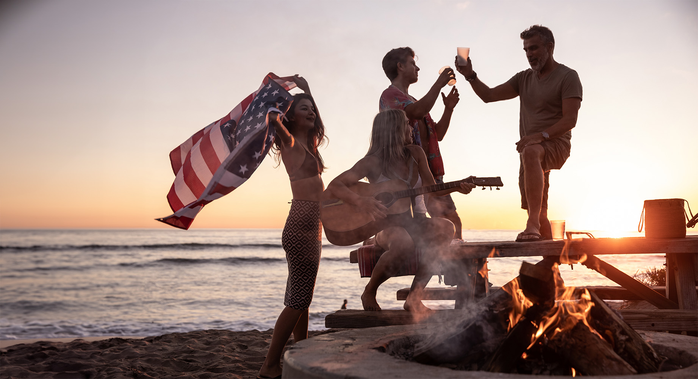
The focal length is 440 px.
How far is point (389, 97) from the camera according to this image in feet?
13.7

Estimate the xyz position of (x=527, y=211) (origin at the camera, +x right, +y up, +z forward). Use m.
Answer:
(1.70, -0.21, 4.23)

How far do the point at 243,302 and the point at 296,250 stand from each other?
9.13 metres

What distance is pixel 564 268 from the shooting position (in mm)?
11648

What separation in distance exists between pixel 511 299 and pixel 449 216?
2340 mm

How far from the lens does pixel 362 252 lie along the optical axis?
4.06 m

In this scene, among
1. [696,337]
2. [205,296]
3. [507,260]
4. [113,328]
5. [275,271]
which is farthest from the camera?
[275,271]

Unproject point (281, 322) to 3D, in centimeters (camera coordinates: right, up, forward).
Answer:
(-51, -100, 333)

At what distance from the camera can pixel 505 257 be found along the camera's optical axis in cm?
385

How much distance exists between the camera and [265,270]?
67.5 ft

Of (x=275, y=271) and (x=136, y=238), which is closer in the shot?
(x=275, y=271)

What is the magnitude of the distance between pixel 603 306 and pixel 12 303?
14.9m

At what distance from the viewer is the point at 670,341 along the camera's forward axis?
2.39m

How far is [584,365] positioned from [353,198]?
1961 millimetres

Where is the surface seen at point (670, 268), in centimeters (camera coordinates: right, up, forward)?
(291, -71, 402)

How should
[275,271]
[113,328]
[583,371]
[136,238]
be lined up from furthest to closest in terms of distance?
[136,238] → [275,271] → [113,328] → [583,371]

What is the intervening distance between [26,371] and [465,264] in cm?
466

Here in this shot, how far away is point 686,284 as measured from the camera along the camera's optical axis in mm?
3830

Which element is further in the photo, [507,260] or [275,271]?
[275,271]

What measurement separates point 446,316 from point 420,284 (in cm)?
47

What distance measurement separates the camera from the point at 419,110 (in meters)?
3.99

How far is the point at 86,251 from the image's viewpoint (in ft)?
99.2

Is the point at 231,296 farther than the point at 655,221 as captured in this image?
Yes
